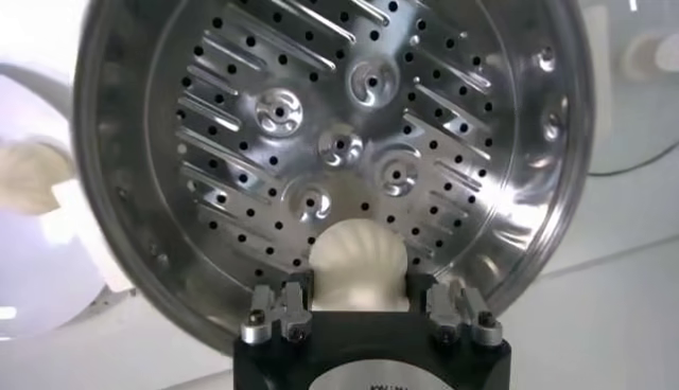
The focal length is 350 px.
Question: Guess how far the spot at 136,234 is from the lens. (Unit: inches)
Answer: 8.6

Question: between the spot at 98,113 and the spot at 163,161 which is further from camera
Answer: spot at 163,161

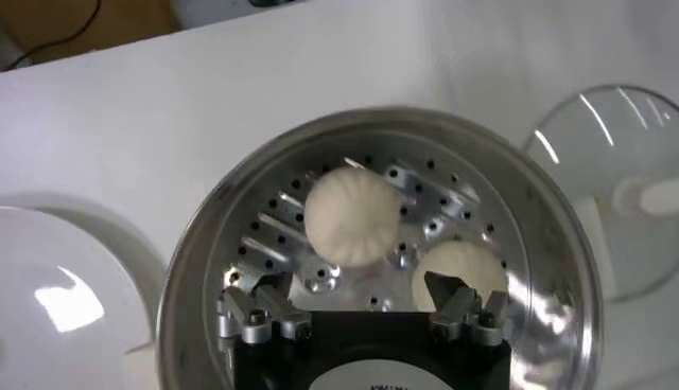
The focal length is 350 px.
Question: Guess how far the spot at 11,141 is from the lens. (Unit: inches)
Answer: 15.6

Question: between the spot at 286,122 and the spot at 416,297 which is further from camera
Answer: spot at 286,122

